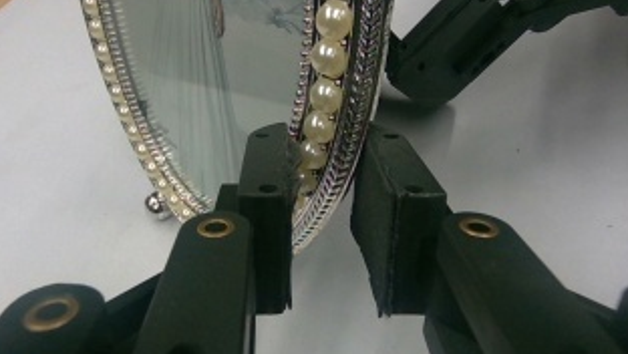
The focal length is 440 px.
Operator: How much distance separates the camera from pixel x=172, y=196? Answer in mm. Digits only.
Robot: 158
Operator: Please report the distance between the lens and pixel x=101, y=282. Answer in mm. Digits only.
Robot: 169
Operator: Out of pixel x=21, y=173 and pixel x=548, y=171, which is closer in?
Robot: pixel x=548, y=171
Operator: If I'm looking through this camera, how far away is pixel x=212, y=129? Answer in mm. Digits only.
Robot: 147
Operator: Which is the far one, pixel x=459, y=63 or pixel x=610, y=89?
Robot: pixel x=610, y=89
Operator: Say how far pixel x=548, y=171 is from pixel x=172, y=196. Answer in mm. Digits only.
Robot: 141
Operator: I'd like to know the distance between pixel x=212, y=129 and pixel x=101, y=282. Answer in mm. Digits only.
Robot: 80
